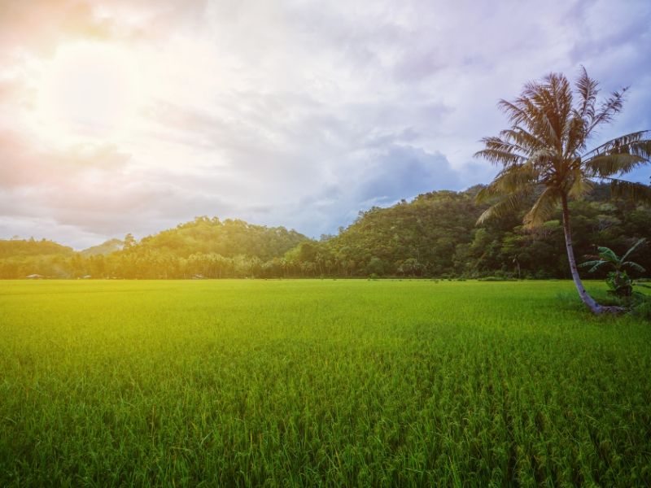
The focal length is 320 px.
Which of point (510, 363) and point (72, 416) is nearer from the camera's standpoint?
point (72, 416)

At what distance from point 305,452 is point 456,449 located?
49.5 inches

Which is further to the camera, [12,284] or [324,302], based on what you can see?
[12,284]

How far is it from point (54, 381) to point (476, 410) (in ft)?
17.9

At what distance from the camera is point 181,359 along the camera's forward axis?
556 cm

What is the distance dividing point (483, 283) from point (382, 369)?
31.4 metres

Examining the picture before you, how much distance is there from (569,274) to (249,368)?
50.0 meters

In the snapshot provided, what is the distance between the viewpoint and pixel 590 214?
146 ft

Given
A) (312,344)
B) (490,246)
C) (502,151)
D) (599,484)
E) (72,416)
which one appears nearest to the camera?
(599,484)

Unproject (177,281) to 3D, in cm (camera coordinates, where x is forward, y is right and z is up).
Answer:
(5272, -2420, -620)

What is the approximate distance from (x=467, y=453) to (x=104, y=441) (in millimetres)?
3203

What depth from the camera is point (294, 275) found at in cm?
7419

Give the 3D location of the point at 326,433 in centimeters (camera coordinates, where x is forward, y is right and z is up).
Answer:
(297, 1, -174)

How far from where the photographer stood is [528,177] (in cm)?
1085

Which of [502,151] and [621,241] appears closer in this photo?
[502,151]

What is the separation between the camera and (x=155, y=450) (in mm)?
2721

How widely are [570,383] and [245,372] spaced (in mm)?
4329

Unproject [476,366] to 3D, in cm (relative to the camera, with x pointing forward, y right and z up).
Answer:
(491, 230, -187)

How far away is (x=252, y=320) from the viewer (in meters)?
9.79

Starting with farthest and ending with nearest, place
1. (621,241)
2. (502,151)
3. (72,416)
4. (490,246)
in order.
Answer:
(490,246) → (621,241) → (502,151) → (72,416)

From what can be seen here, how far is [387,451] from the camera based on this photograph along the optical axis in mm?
2707

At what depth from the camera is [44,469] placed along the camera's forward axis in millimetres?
2555

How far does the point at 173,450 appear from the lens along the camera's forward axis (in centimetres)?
283
